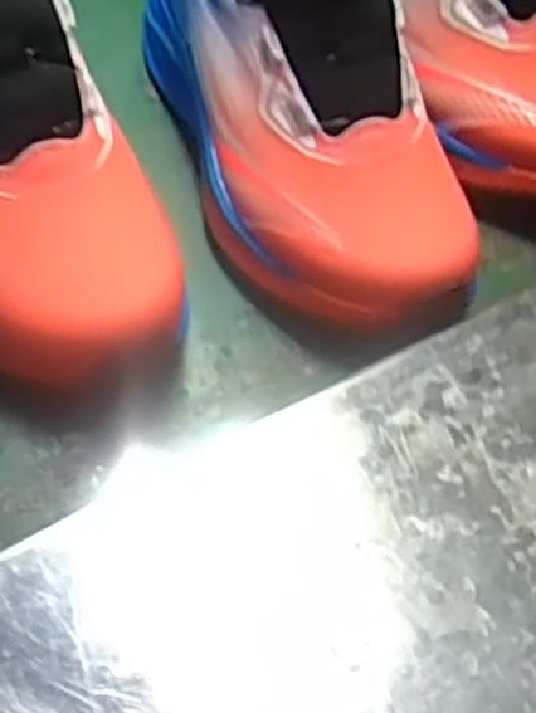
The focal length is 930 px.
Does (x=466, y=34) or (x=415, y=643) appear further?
(x=466, y=34)

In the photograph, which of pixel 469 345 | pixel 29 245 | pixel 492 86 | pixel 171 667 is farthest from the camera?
pixel 492 86

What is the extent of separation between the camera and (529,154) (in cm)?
41.1

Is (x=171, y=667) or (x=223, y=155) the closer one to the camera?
(x=171, y=667)

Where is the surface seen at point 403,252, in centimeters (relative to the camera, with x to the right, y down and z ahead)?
(5.1, -3.9, 35.9)

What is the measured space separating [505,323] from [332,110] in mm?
106

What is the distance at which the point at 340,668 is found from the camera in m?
0.284

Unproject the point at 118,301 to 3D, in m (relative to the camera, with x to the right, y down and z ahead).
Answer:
(-0.053, -0.019, 0.327)

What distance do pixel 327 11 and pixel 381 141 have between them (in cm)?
5.2

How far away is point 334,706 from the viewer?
0.276 m

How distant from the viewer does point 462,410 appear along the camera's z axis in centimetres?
34.4

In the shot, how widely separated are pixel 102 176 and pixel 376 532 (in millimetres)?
163

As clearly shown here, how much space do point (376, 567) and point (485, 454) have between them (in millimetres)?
60

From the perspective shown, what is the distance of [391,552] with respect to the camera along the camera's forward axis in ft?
1.025

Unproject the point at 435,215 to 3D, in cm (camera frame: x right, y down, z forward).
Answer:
(6.4, -5.4, 36.6)

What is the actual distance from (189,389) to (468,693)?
0.153 meters

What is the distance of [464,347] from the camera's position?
360mm

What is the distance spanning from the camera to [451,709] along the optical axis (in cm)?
28.3

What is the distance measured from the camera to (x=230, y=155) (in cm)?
38.9

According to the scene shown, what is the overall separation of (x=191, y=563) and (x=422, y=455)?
93mm

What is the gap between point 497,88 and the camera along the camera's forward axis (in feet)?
1.358

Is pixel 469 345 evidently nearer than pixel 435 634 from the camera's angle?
No

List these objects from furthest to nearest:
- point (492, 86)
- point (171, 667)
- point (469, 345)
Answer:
point (492, 86) → point (469, 345) → point (171, 667)
